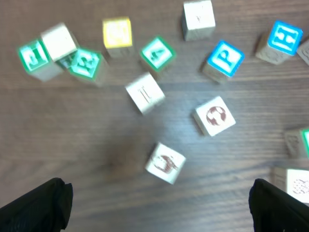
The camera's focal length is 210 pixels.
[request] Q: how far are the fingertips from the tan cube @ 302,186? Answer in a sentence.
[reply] From the end effector fingertips to the tan cube @ 302,186 it is 18.7 cm.
